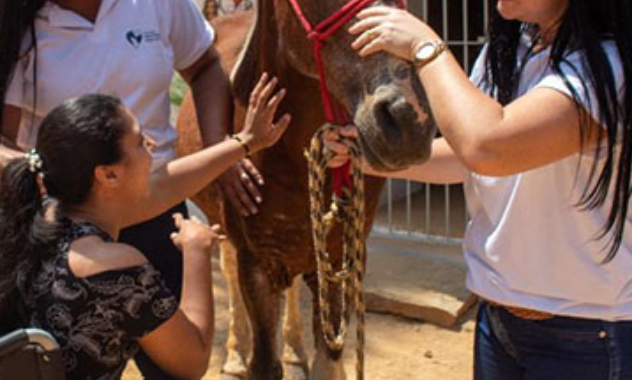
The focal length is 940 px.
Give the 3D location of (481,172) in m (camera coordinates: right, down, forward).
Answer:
(0.29, -0.03, 1.71)

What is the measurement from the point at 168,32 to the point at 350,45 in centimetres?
69

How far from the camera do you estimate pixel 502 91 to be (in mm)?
2030

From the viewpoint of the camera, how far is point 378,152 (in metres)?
2.10

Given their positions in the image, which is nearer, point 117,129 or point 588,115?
point 588,115

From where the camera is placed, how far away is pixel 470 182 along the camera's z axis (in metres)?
2.08

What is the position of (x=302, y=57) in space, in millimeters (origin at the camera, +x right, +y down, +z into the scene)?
(-38, -373, 2641)

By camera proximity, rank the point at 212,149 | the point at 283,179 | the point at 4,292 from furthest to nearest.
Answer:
the point at 283,179 > the point at 212,149 > the point at 4,292

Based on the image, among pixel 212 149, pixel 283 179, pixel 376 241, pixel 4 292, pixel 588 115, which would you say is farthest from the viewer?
pixel 376 241

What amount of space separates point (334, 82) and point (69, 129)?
0.73 m

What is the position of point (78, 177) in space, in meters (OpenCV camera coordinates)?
(-0.52, -0.03, 2.02)

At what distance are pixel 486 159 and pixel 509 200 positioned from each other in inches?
10.4

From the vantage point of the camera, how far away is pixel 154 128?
271 cm

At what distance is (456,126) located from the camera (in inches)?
66.6

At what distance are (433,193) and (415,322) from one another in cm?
274

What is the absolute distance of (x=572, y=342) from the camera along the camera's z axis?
1849 mm

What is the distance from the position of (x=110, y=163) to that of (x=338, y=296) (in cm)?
164

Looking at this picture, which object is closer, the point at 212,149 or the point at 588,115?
the point at 588,115

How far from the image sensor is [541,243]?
73.6 inches

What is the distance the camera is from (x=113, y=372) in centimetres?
208

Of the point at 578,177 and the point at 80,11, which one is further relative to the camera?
the point at 80,11

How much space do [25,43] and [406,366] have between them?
301cm

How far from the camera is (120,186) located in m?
2.06
